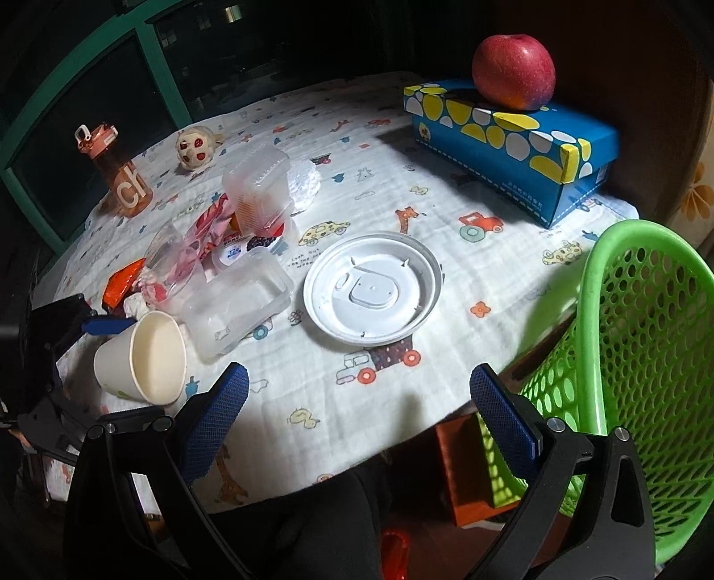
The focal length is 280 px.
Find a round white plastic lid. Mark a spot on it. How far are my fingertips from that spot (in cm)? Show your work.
Where the fingertips would meet: pixel (361, 363), depth: about 12.9 cm
Round white plastic lid: pixel (373, 288), depth: about 20.6 cm
Ahead = object depth - fingertip depth = 20.6 - 12.9 = 7.7 cm
Right of the fingertips: about 0.9 cm
Down from the fingertips: about -3.6 cm
Straight-line distance = sqrt(ahead^2 + right^2 + down^2) = sqrt(7.7^2 + 0.9^2 + (-3.6)^2) = 8.5 cm
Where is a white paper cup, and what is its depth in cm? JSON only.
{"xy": [142, 363], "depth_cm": 16.2}
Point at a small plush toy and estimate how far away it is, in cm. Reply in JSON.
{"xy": [197, 142], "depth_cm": 39.9}
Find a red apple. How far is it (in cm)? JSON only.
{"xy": [504, 77], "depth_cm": 15.7}
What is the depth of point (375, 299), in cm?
20.0
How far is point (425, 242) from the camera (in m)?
0.223
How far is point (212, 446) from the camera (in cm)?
7.2
